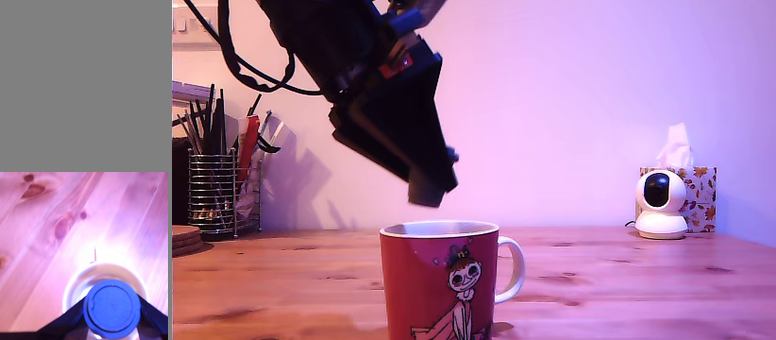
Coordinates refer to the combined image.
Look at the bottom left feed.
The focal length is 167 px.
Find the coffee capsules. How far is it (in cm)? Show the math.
Pixel: (112, 308)
Opposite edges: (110, 338), (113, 279)
Size in the image = sqrt((113 - 110)^2 + (338 - 279)^2) = 59 px
True size ≈ 3.3 cm
Distance = focal length * true size / size in the image = 167 * 3.3 / 59 = 9.3 cm
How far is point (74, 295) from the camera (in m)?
0.175
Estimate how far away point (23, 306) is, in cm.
22.5
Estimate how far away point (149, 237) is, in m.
0.264
